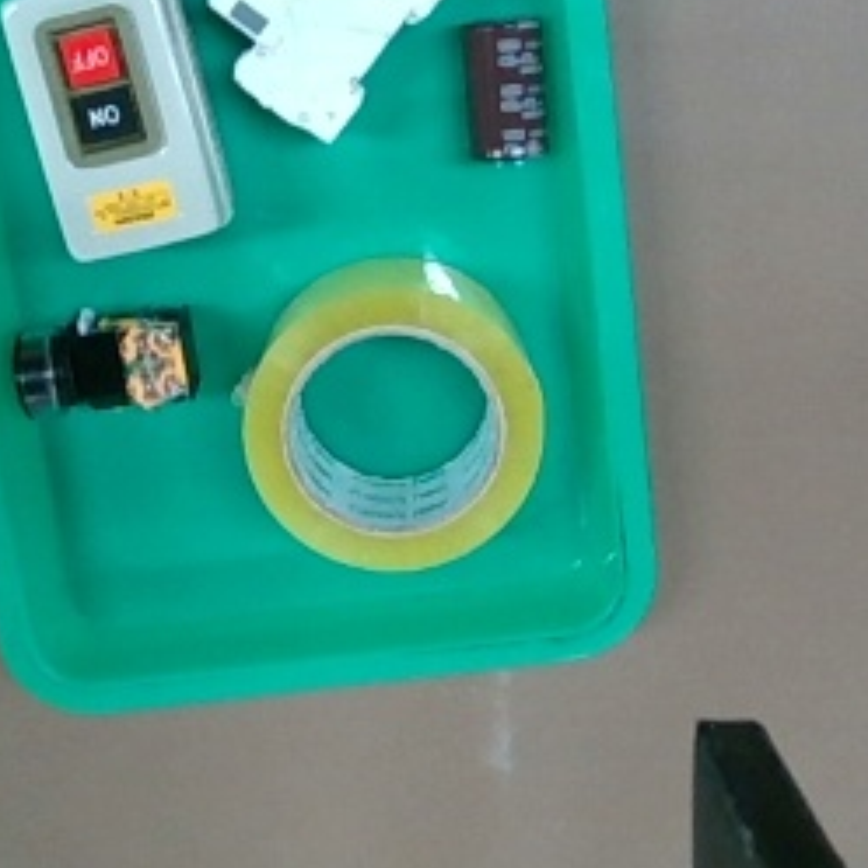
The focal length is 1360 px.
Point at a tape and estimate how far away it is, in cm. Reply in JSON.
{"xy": [393, 523], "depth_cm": 51.4}
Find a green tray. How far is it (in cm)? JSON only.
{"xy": [145, 582], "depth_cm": 56.4}
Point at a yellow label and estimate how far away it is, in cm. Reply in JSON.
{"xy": [145, 204], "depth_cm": 47.8}
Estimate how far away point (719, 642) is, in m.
0.571
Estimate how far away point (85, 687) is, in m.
0.542
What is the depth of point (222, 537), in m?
0.560
